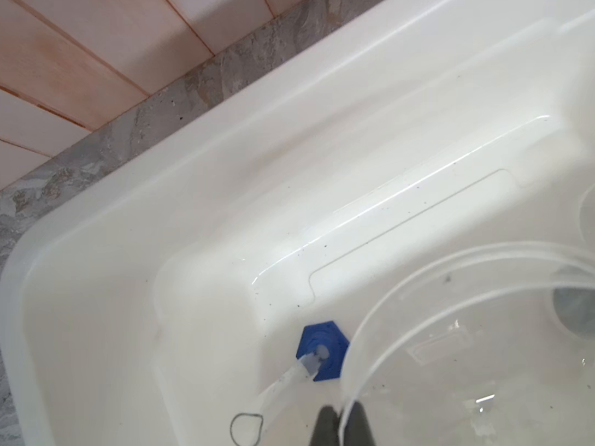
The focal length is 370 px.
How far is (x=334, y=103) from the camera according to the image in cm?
15.1

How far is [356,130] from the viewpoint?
0.18m

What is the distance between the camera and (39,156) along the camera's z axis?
1.253 ft

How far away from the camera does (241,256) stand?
0.28 m

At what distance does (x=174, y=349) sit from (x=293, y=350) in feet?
0.35

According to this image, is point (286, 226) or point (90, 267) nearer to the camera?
point (90, 267)

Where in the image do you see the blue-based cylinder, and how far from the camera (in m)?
(323,337), 0.281 m

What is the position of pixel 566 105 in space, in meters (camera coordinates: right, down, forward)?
(0.188, -0.077, 0.235)

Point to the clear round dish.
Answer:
(507, 375)

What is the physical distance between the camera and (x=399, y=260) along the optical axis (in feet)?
0.90

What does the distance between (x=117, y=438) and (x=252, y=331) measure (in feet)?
0.42

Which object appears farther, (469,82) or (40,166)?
(40,166)

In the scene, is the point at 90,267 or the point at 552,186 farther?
the point at 552,186

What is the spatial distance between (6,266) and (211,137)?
3.89 inches

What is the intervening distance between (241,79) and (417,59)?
8.73 inches

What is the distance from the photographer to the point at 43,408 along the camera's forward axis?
0.15 metres

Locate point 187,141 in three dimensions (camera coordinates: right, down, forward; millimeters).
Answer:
(-41, -29, 146)

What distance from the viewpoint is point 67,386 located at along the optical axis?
0.16 meters

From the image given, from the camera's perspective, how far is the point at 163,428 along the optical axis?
0.19m

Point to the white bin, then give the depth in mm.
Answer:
[166,149], 148 mm
